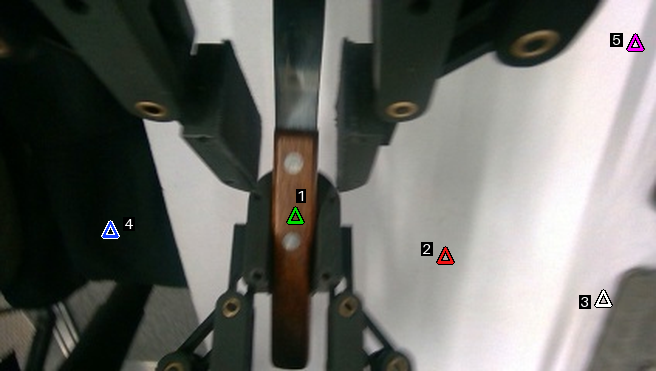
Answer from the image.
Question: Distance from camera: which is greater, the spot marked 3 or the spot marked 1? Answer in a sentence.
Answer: That's the spot marked 3.

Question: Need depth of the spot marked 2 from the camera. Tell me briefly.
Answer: About 19.6 centimeters from the camera.

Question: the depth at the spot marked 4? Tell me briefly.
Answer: About 27.2 centimeters from the camera.

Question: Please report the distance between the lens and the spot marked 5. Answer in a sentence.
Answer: I'd estimate 14.9 centimeters.

